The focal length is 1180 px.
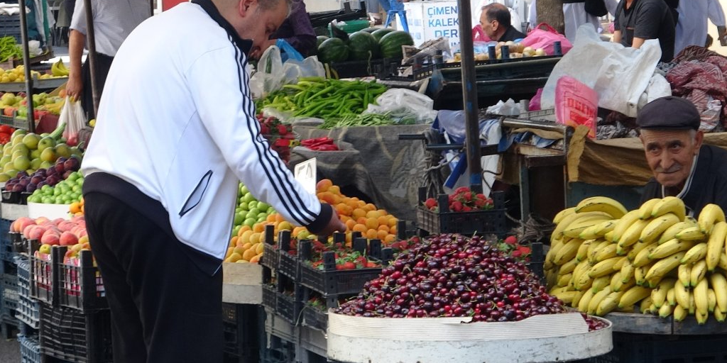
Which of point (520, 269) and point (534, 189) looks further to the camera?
point (534, 189)

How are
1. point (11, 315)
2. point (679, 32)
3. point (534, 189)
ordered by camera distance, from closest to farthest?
1. point (534, 189)
2. point (11, 315)
3. point (679, 32)

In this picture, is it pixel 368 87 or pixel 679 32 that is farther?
pixel 679 32

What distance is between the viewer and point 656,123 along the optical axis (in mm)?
4663

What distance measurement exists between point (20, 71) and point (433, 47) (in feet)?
19.8

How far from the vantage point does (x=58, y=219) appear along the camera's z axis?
21.1 feet

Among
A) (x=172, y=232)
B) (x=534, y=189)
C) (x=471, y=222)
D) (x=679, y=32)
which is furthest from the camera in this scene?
(x=679, y=32)

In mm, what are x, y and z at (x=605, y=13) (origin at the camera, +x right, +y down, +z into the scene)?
(2526, -1749, 12264)

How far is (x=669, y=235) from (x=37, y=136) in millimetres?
5865

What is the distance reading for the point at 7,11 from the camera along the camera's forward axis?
22614mm

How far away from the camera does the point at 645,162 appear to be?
6.37 metres

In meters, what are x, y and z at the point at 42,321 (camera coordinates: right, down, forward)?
(-1.52, 0.67, 5.56)

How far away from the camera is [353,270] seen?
4296mm

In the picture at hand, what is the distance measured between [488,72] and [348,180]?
5.56 feet

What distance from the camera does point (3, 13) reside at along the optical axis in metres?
22.6

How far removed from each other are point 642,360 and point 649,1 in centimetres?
525

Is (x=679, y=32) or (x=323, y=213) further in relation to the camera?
(x=679, y=32)

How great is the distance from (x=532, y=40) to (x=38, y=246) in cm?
562

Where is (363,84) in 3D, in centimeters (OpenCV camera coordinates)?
(0, -69, 832)

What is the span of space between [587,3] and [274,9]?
27.5 ft

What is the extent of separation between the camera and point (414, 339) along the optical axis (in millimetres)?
3827

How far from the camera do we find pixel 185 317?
3.84 metres

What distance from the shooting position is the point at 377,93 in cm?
820
